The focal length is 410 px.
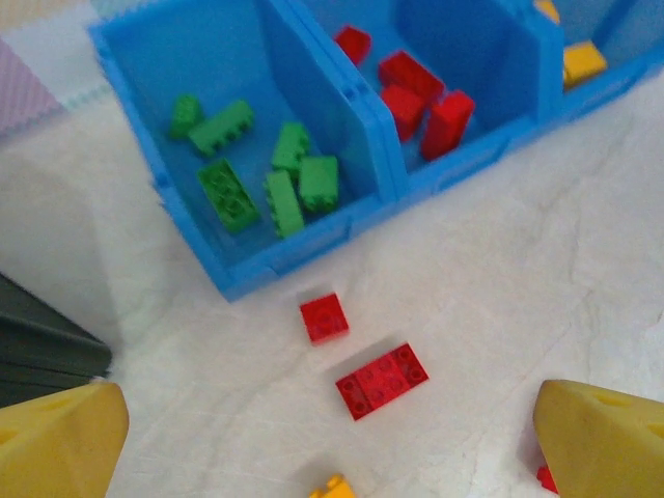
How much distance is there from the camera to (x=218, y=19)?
36.0 centimetres

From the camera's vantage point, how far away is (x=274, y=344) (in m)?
0.334

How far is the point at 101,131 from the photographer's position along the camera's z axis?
0.428 metres

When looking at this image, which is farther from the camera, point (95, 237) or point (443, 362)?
point (95, 237)

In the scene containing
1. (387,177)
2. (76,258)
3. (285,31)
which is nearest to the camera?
(387,177)

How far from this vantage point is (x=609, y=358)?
318 millimetres

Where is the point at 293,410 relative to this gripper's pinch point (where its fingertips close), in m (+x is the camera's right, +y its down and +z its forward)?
(-0.026, 0.088, 0.221)

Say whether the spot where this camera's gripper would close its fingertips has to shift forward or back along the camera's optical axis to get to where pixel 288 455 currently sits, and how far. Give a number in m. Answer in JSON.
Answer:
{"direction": "forward", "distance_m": 0.209}

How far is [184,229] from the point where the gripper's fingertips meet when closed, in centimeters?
20.1

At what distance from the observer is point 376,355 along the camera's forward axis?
0.327 m

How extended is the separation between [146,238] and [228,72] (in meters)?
0.185

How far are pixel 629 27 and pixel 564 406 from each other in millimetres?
453

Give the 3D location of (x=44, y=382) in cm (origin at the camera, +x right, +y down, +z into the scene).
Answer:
(-17.6, 8.2, 25.1)

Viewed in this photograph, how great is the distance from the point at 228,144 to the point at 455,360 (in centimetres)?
29.0

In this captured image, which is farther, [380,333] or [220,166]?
[220,166]

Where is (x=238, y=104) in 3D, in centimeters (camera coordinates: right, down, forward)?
(-8.4, -13.9, 38.7)

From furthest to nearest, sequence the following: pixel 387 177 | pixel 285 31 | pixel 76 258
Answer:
pixel 76 258, pixel 285 31, pixel 387 177

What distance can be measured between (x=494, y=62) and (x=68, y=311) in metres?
0.428

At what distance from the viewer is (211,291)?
0.354 metres

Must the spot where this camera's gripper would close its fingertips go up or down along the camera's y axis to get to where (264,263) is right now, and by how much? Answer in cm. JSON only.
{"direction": "up", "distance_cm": 2.6}

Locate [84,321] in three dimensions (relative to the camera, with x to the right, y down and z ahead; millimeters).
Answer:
(-208, 61, 348)

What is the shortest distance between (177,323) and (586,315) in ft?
1.116

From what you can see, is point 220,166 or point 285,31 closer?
point 285,31

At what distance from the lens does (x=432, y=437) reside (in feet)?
0.992

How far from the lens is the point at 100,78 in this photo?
17.94 inches

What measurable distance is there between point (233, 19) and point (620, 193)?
0.390 m

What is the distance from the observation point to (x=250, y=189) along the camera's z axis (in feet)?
1.270
